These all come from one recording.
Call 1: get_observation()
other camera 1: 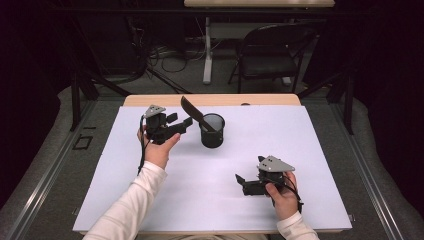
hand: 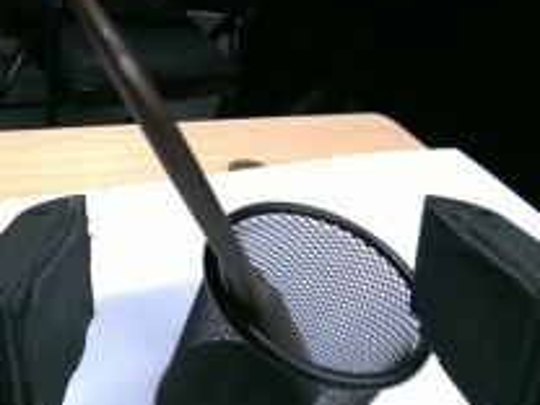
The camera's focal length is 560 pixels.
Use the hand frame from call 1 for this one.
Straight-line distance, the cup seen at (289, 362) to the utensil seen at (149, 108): 100mm.
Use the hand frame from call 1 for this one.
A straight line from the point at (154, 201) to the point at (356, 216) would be 159mm long.
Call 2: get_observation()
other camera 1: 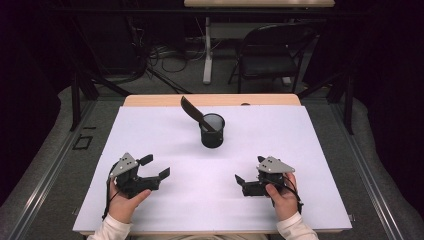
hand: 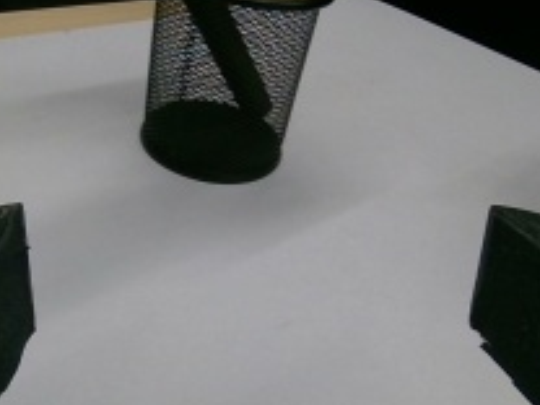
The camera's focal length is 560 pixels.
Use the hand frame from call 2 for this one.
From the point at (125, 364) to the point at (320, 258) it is 112mm.
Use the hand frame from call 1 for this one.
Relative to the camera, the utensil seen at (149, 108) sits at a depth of 106mm.
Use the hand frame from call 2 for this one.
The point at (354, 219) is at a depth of 306mm.
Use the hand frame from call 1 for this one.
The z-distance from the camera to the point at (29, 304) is 73mm.
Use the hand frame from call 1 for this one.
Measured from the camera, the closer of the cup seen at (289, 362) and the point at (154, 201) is the cup seen at (289, 362).
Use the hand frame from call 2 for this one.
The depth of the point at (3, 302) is 85mm.
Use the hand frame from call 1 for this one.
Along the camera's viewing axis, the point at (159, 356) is 275mm out.
